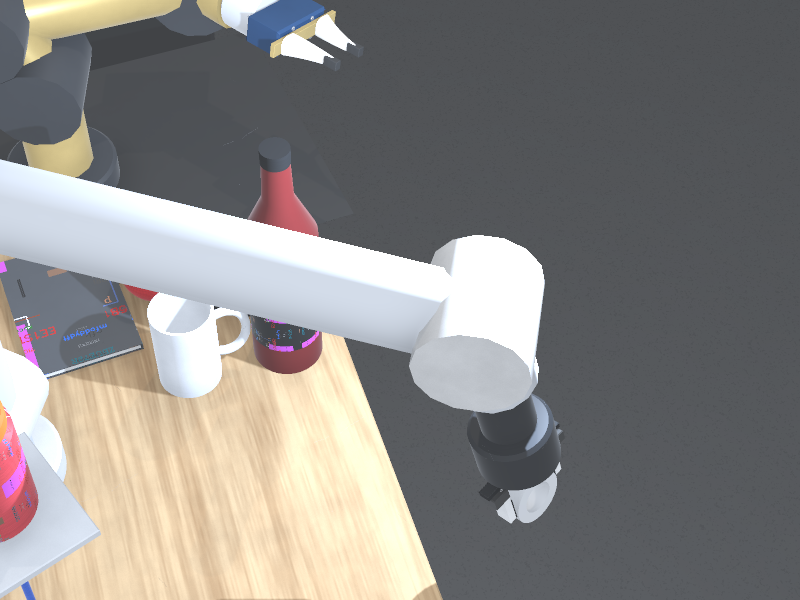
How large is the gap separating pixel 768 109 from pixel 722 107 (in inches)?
4.12

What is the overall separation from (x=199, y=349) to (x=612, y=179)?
5.470 ft

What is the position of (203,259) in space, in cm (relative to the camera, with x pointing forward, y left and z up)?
(100.4, 14.9, 3.1)

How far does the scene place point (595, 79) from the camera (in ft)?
10.08

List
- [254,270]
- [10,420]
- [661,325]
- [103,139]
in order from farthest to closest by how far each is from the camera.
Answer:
[661,325] > [103,139] > [254,270] > [10,420]

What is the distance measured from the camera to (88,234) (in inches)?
39.44

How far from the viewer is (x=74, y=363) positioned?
143.5cm

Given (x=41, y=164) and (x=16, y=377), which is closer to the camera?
(x=16, y=377)

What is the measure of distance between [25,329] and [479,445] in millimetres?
591

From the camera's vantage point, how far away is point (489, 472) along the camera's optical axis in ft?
3.75

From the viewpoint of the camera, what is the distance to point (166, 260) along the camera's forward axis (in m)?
1.00

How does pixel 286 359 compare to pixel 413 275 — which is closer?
pixel 413 275

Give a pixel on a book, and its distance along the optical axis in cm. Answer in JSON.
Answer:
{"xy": [67, 317], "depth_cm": 147.6}

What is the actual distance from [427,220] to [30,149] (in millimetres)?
1320

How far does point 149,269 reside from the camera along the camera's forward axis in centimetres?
100.9

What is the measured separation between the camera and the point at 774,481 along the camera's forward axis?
2.38m

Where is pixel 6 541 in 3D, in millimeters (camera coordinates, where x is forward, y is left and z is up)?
(981, 292, -179)

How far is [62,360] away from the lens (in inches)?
56.58
